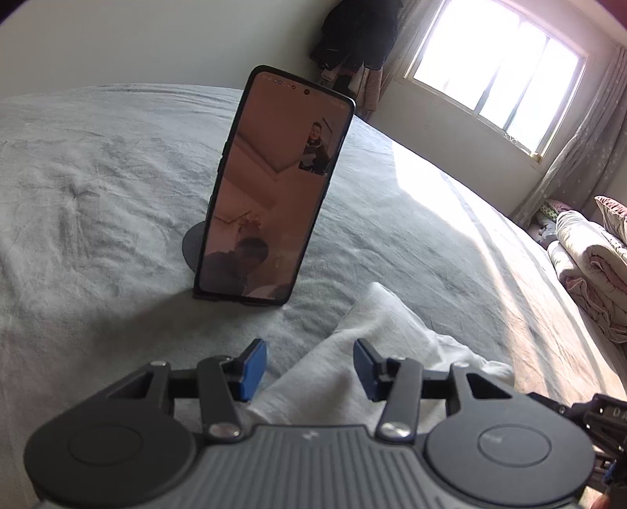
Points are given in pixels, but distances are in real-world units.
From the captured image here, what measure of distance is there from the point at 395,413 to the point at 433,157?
103.35 inches

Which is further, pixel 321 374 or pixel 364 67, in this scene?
pixel 364 67

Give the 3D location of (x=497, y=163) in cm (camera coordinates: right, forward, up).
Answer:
(157.7, 197.6, 94.4)

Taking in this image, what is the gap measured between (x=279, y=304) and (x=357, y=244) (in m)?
0.15

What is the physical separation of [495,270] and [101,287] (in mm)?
644

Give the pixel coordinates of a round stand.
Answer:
(194, 247)

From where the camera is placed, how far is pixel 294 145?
0.589 ft

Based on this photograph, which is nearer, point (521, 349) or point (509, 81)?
point (521, 349)

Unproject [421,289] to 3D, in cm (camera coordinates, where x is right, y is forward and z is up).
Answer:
(13.3, 33.2, -1.6)

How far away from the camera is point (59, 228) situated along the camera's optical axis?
0.592 feet

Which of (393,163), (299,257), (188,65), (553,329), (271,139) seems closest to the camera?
(271,139)

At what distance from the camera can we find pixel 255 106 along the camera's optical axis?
0.16 metres

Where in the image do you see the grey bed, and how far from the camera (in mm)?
(98, 188), 236 mm

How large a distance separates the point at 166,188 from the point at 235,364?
0.25 metres

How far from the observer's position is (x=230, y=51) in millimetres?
1315

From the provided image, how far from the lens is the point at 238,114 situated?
16.0cm

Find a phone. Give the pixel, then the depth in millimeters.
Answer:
(270, 192), 189 millimeters

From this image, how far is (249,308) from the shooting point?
0.21 meters

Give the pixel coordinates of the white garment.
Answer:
[379, 345]

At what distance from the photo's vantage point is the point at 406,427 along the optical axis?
0.191 feet

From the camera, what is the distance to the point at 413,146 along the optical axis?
226.5cm
